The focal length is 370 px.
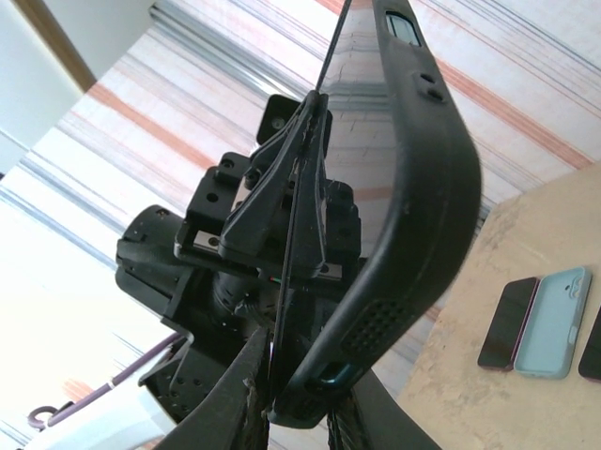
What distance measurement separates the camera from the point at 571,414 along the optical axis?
0.377 meters

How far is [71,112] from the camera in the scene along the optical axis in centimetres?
83.7

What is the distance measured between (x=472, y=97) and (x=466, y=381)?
1.517 feet

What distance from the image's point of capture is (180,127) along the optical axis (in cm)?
86.0

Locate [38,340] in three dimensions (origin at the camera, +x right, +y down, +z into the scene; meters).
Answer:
(-0.511, 0.232, 0.720)

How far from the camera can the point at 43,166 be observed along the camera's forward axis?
80.0 centimetres

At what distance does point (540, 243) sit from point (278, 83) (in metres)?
0.642

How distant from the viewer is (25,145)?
7.166 ft

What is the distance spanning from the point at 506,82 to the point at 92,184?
0.819 meters

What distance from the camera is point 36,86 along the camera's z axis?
6.598 feet

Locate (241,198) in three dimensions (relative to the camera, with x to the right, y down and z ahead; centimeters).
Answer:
(-2.9, -1.3, 19.3)

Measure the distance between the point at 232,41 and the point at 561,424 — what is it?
0.913m

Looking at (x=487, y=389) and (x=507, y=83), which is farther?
(x=507, y=83)

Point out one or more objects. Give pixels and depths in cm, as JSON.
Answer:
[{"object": "pale teal case", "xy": [556, 320], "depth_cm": 46.1}, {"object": "phone case", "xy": [423, 187], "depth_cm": 4.3}, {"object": "dark glossy phone", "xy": [507, 322], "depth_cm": 54.0}]

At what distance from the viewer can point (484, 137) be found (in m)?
0.688

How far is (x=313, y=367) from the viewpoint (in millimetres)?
65

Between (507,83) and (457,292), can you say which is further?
(457,292)

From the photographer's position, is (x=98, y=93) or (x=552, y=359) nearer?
(x=552, y=359)
